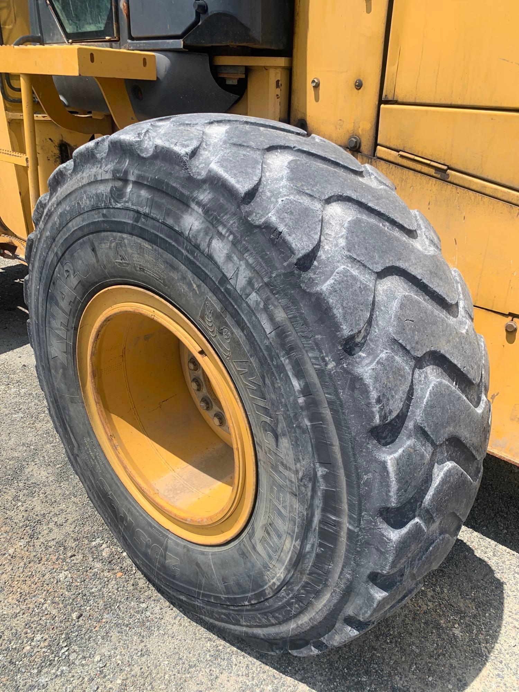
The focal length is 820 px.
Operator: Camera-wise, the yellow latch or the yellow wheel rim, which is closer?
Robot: The yellow latch
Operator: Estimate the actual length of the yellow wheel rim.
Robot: Approximately 2 feet
